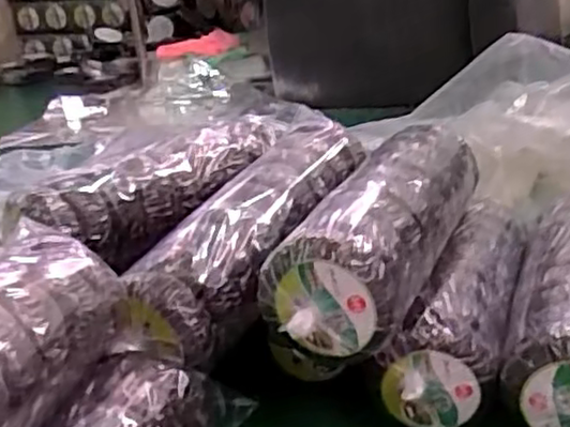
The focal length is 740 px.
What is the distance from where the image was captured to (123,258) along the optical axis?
1.295m

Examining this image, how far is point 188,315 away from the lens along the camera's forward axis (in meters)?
1.036

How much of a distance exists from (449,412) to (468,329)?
0.404ft

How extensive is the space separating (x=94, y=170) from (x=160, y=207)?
128mm

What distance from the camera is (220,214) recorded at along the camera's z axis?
1207 mm

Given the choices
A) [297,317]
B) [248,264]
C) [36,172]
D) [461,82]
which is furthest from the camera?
[461,82]

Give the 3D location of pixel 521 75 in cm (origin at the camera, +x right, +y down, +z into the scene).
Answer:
(81.6, -47.8, 252.7)

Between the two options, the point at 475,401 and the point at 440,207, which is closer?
the point at 475,401

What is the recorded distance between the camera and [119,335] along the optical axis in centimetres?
104.9

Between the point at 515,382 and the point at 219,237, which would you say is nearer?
the point at 515,382

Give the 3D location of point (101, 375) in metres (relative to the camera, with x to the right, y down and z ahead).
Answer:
(-0.246, 0.217, 1.008)

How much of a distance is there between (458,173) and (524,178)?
0.768 meters

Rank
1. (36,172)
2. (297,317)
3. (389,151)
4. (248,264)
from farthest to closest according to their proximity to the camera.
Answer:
(36,172) → (389,151) → (248,264) → (297,317)

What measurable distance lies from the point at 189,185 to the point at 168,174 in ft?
0.137

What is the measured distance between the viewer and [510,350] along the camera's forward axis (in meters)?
1.049

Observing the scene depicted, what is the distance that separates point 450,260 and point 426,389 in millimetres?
265

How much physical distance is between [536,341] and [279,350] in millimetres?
409

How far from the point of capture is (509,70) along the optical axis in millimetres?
2554

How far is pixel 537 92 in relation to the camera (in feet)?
7.969

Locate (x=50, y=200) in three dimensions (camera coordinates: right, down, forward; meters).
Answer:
(-0.378, -0.021, 1.215)

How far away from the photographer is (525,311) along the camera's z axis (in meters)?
1.114

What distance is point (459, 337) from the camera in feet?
3.395
